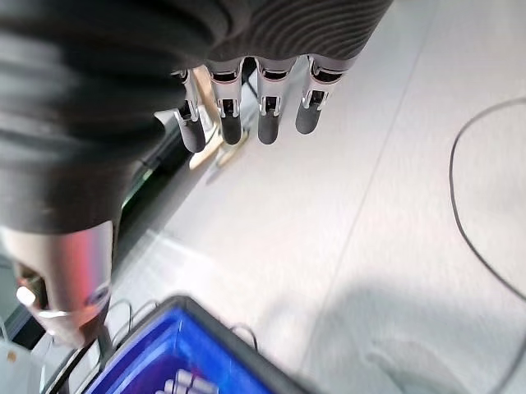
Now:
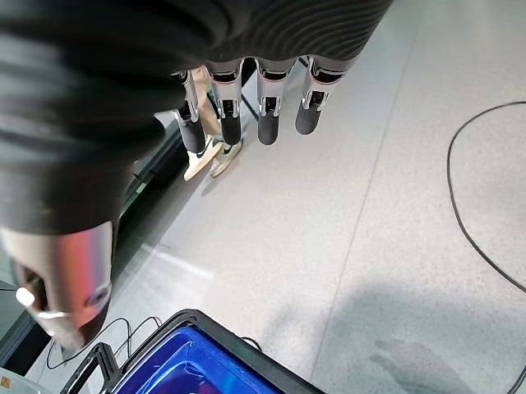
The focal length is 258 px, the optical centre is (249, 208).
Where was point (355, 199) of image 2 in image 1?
[356, 194]
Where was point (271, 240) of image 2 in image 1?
[271, 232]
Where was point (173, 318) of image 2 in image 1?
[165, 303]
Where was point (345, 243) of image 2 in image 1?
[343, 237]
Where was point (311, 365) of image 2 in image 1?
[302, 355]
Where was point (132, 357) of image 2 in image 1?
[125, 338]
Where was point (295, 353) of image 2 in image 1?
[287, 342]
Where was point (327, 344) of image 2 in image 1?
[318, 335]
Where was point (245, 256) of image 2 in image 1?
[244, 246]
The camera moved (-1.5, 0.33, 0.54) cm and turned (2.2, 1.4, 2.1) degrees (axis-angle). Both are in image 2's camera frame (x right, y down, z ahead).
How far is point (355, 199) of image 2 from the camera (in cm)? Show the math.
Same point in image 1: (356, 194)
Lens distortion: small
Without the rotation = (356, 194) rotated by (-2.2, -1.4, -2.1) degrees = (348, 200)
Parallax in x = 348 - 355 = -7 px, too small to triangulate
Depth by eye ≈ 61.5 cm
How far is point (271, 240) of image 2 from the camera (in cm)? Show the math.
Same point in image 1: (271, 232)
Lens distortion: small
Without the rotation = (271, 232) rotated by (-2.2, -1.4, -2.1) degrees = (266, 241)
Parallax in x = 266 - 271 = -5 px, too small to triangulate
Depth by eye ≈ 72.2 cm
